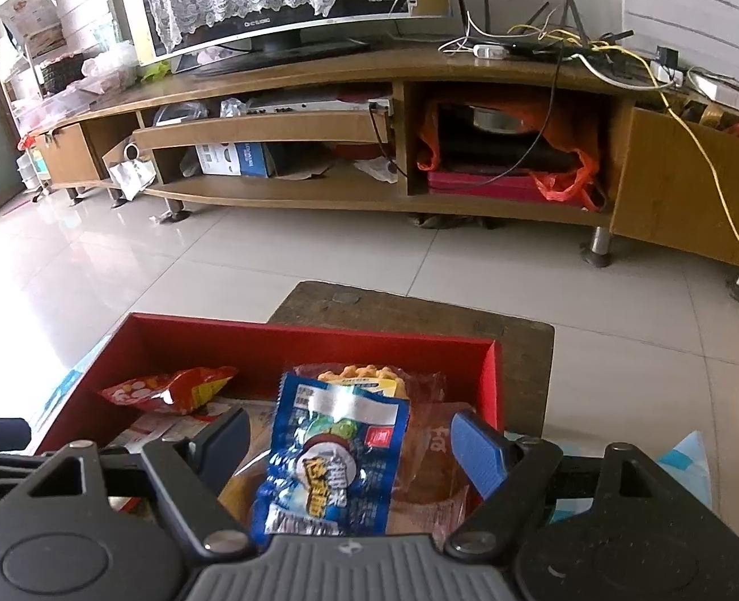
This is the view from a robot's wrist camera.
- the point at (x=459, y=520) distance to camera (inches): 7.2
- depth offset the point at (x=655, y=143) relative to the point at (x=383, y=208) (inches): -12.1
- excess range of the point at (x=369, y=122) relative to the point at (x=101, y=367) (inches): 16.5
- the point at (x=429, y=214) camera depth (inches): 36.4
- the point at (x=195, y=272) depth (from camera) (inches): 36.6
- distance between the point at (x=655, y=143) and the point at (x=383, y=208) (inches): 20.9
